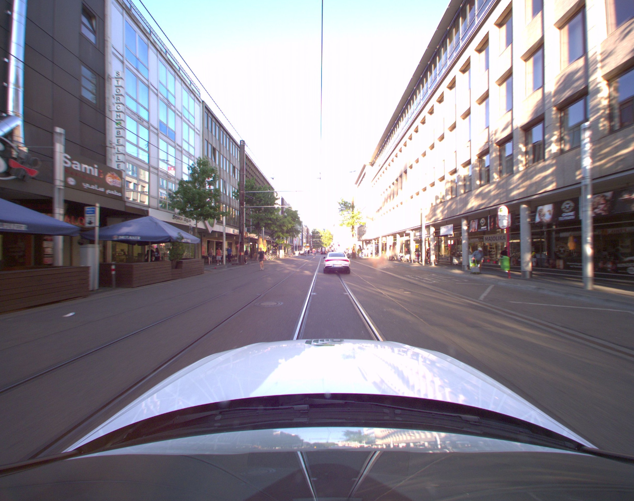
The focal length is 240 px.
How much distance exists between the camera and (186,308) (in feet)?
21.2

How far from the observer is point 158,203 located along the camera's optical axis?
18.8 metres

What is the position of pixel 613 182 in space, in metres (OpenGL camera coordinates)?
(10.73, 2.43, -8.72)

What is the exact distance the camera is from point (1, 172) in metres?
7.67

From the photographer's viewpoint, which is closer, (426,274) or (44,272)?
(44,272)

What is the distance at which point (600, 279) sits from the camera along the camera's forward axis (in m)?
10.8

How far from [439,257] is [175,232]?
2586 cm

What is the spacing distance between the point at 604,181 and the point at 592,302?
4.96 m

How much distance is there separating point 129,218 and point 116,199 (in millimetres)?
3623

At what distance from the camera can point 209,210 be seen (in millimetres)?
15709

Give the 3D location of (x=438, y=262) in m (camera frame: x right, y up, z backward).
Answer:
(13.52, -1.51, -27.45)

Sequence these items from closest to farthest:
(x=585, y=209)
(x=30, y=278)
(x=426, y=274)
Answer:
(x=30, y=278) → (x=585, y=209) → (x=426, y=274)

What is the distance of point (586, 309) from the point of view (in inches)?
241

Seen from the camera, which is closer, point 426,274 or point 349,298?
point 349,298

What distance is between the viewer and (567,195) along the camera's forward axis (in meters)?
10.9

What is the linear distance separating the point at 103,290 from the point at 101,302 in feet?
7.86

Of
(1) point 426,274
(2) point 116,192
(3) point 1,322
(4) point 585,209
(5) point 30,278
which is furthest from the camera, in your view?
(1) point 426,274

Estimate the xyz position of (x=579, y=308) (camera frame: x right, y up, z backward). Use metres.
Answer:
(6.79, -1.55, -6.25)

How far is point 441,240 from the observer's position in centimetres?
2721

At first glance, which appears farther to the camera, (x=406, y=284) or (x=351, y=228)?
(x=351, y=228)

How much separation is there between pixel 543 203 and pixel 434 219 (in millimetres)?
8602

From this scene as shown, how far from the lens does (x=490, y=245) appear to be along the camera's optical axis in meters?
22.1

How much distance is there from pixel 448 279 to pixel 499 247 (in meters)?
18.0
